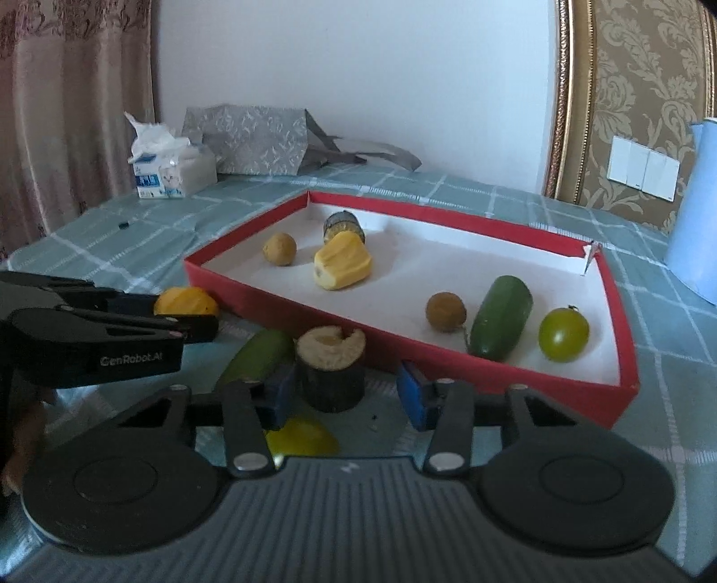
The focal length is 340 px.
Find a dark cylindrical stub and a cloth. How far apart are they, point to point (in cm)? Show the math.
Dark cylindrical stub: at (330, 361), depth ~ 15.1 cm
Cloth: at (173, 221), depth ~ 40.1 cm
Gap in the image plane ~ 25.7 cm
Depth gap = 40.1 - 15.1 = 25.0 cm
Total distance = sqrt(gap in the image plane**2 + depth gap**2) = sqrt(25.7**2 + 25.0**2) = 35.9 cm
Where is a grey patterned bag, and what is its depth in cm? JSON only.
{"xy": [250, 140], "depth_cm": 54.1}
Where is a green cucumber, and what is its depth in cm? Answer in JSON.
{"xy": [504, 312], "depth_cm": 18.6}
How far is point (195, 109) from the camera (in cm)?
56.0
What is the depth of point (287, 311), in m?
0.197
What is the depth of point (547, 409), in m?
0.071
